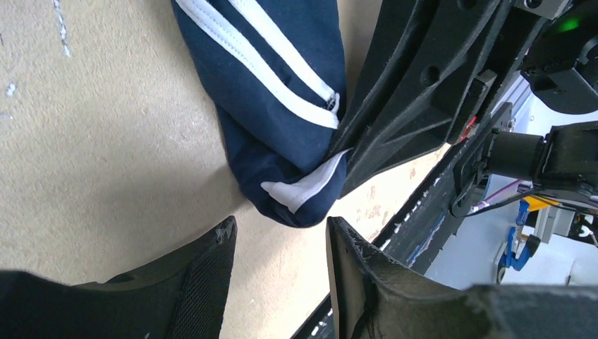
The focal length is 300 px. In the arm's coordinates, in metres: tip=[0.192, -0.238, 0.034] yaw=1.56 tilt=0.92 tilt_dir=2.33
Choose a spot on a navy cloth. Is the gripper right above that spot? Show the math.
Navy cloth: at (277, 144)
Spot straight below the gripper: (286, 223)
Error right in the picture: about 0.000 m
Error up in the picture: about 0.039 m
Picture right, in the arm's axes = (cos(yaw), sin(yaw)) = (cos(1.56), sin(1.56)) = (0.011, 1.000)
Picture up, in the arm's axes = (-sin(yaw), cos(yaw)) = (-1.000, 0.011)
Move = error right * picture right + error up * picture up = 0.000 * (0.011, 1.000) + 0.039 * (-1.000, 0.011) = (-0.039, 0.000) m
Target = tip + move = (0.192, -0.238) + (-0.039, 0.000) = (0.153, -0.238) m
Distance to move = sqrt((-0.039)^2 + 0.000^2) = 0.039 m
Lined up (within 0.02 m)? 0.039 >= 0.02, so no
